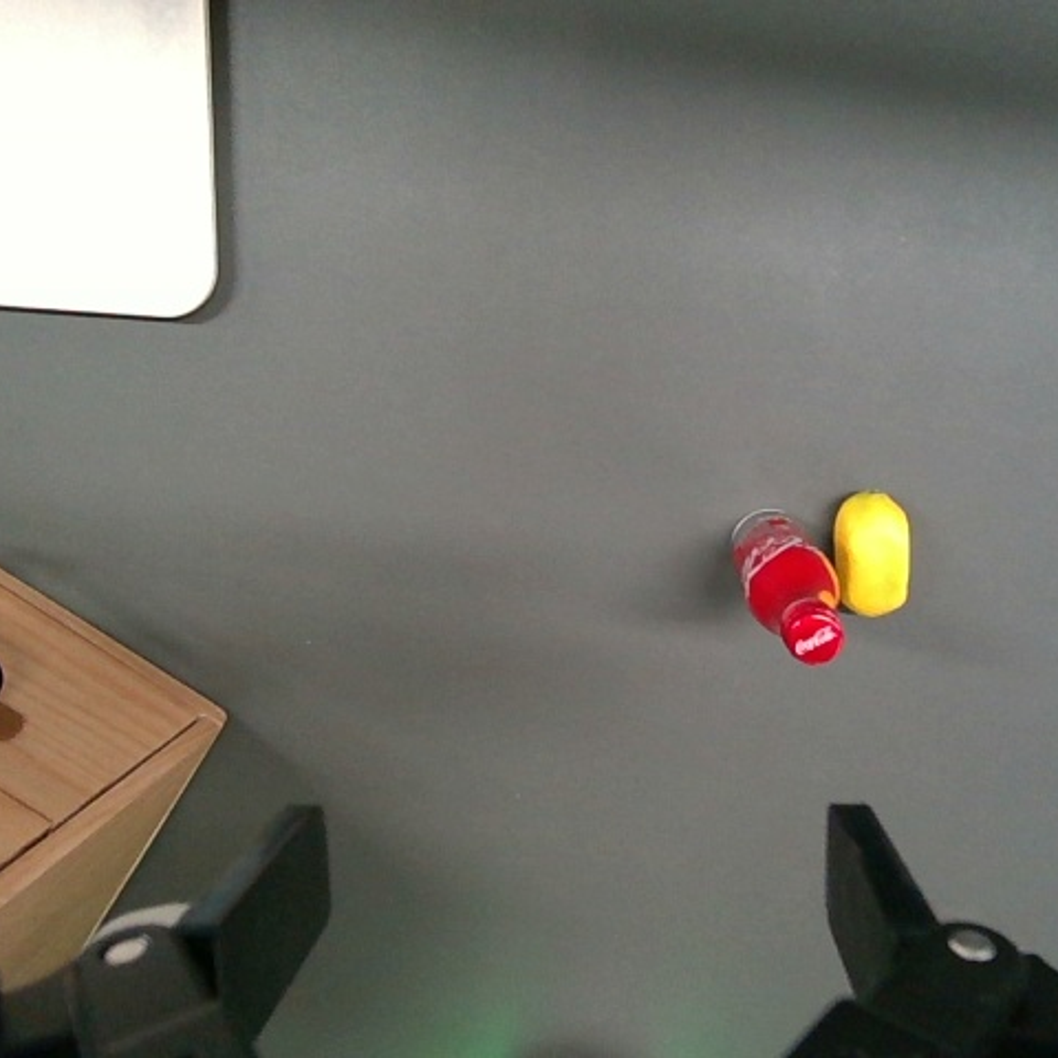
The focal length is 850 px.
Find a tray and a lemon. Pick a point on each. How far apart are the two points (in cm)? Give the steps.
Tray: pixel (62, 155), depth ≈ 53.9 cm
Lemon: pixel (871, 552), depth ≈ 53.6 cm
Offset in the image plane ≈ 57.5 cm
Depth offset = 53.9 - 53.6 = 0.3 cm
Straight-line distance = √(offset in the image plane² + depth offset²) = √(57.5² + 0.3²) = 57.5 cm
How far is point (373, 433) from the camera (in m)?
0.574
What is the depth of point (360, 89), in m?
0.525
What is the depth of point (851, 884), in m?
0.121
